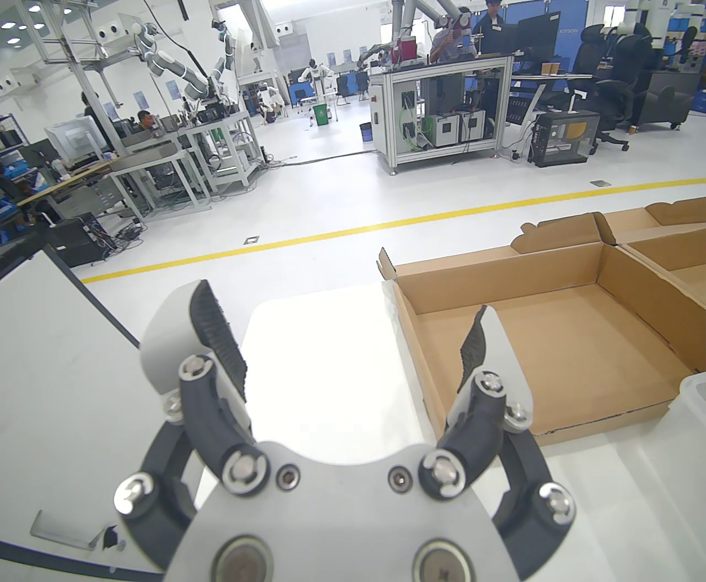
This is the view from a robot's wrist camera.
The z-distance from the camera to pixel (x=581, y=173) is 2238 millimetres.
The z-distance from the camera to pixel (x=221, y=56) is 3649 millimetres.
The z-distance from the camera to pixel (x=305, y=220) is 2422 millimetres.
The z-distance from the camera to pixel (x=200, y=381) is 76 millimetres.
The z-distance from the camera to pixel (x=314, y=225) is 2306 millimetres.
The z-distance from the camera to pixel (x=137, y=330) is 1672 millimetres.
